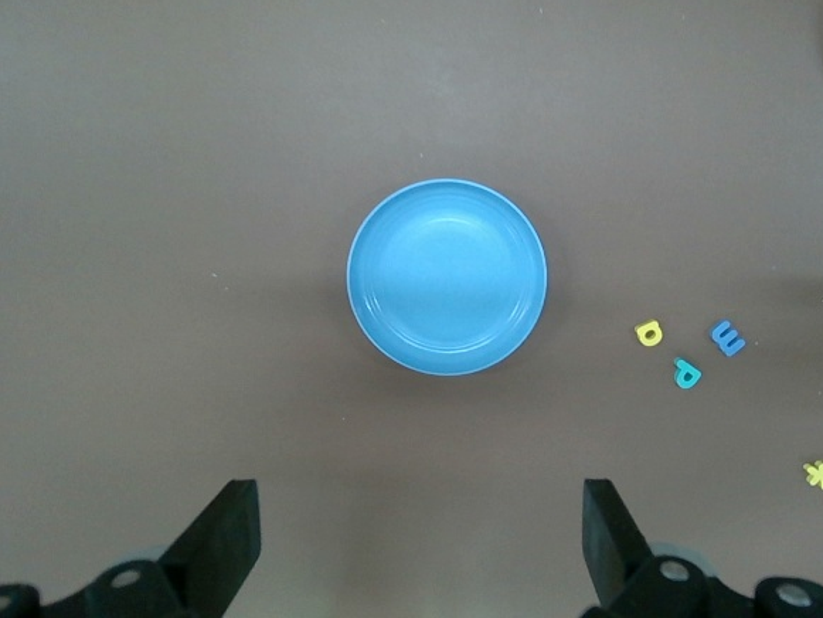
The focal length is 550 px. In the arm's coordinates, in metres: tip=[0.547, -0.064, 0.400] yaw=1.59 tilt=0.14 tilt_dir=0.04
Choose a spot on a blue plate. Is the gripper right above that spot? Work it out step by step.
Blue plate: pixel (445, 270)
Spot straight below the gripper: (445, 256)
Gap right in the picture ≈ 0.000 m
Gap up in the picture ≈ -0.014 m
Picture right, in the arm's axes = (cos(yaw), sin(yaw)) = (cos(1.59), sin(1.59)) = (-0.019, 1.000)
Picture up, in the arm's axes = (-sin(yaw), cos(yaw)) = (-1.000, -0.019)
Move = gap right * picture right + gap up * picture up = 0.000 * (-0.019, 1.000) + (-0.014) * (-1.000, -0.019) = (0.014, 0.000) m
New position = tip + move = (0.547, -0.064) + (0.014, 0.000) = (0.561, -0.064) m
Length of the move = sqrt(0.014^2 + 0.000^2) = 0.014 m
Lined up (within 0.02 m)? 0.014 < 0.02, so yes
